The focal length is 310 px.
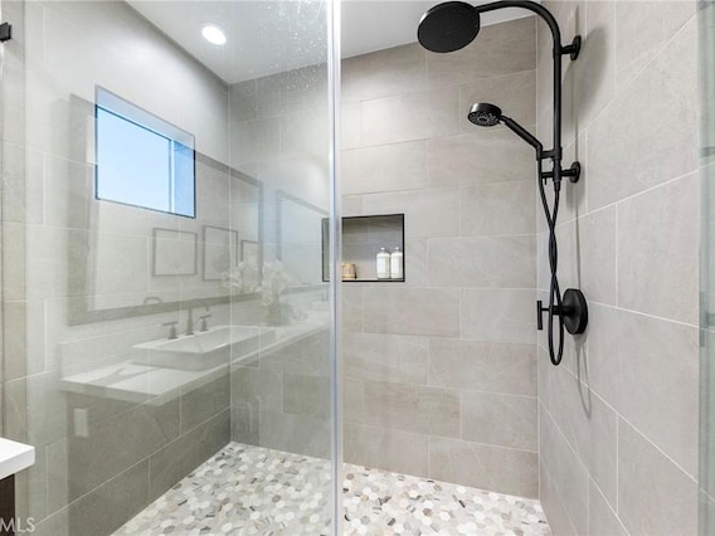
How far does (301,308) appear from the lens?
1.09m

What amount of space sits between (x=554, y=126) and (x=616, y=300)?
64 cm

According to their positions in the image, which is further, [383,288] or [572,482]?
[383,288]

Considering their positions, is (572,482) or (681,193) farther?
(572,482)

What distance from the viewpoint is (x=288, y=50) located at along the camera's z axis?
3.48 feet

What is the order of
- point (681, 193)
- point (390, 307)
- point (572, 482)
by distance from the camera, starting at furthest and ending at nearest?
point (390, 307)
point (572, 482)
point (681, 193)

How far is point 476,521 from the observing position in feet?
4.32

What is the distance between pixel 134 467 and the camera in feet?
3.60

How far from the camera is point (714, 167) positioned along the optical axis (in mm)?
401

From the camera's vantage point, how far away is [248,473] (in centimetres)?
108

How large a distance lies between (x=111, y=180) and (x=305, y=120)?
2.21 feet

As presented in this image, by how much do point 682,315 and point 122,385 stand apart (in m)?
1.52

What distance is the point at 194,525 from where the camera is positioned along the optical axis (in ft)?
3.39

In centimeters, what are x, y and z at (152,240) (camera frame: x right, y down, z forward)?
(-71, -9, 112)

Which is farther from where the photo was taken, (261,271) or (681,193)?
(261,271)

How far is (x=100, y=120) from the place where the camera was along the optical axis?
1.05 m

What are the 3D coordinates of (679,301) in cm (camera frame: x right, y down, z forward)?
(57, 6, 53)

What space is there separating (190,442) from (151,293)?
0.55 m

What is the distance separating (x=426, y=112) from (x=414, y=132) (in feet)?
0.37

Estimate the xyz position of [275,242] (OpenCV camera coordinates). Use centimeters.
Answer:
(-29, -9, 110)

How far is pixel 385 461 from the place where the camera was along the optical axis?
65.4 inches

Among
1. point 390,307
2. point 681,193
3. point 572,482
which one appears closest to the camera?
point 681,193

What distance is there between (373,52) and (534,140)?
1050 millimetres
